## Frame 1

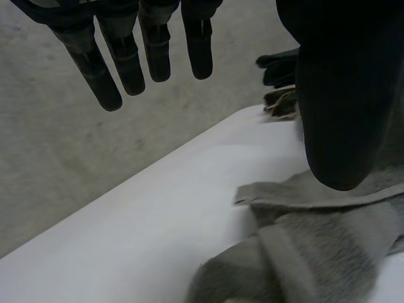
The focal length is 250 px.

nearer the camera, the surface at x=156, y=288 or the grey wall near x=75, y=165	The surface at x=156, y=288.
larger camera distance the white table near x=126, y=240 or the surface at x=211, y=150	The surface at x=211, y=150.
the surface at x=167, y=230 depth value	34.7 cm.
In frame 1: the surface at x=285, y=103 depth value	58.0 cm.
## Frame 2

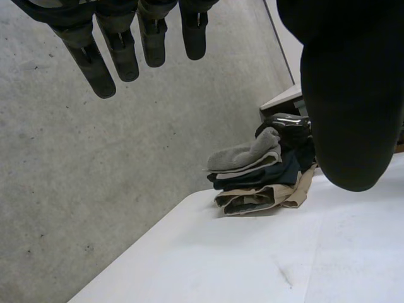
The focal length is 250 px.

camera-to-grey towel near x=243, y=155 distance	59.2 cm.
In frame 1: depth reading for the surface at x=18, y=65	54.3 cm.
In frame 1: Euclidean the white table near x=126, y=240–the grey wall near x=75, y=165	33.7 cm.
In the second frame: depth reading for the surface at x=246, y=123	154.2 cm.
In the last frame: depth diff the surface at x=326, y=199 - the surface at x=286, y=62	-191.5 cm.
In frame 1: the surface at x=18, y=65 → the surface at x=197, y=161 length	45.2 cm.
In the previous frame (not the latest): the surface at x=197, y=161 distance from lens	56.9 cm.
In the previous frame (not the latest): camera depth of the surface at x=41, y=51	56.9 cm.
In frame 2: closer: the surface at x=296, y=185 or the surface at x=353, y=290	The surface at x=353, y=290.
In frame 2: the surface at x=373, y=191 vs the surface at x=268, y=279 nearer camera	The surface at x=268, y=279.
